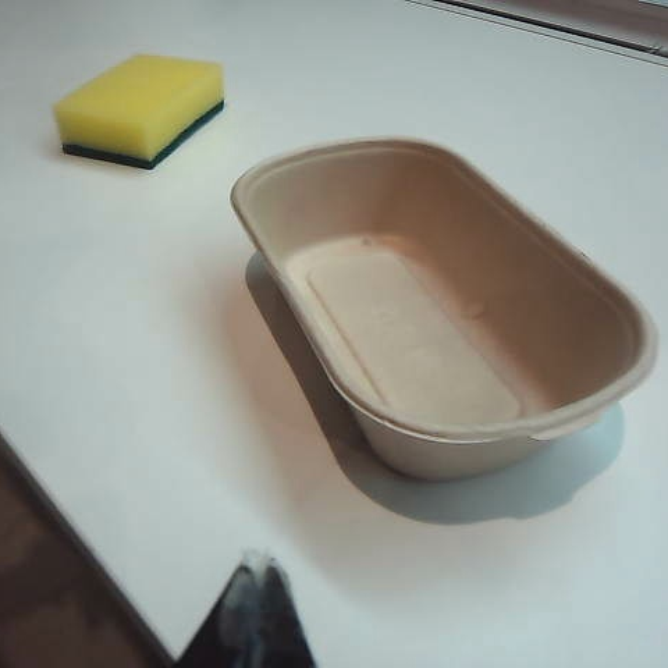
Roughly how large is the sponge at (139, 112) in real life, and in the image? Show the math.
Actual size ≈ 11.9 cm
Opposite edges: (72, 154), (218, 64)
Size in pixels = √((218 - 72)² + (154 - 64)²) = 172 px
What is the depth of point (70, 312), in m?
0.297
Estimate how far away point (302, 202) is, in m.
0.309
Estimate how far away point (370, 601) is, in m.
0.191
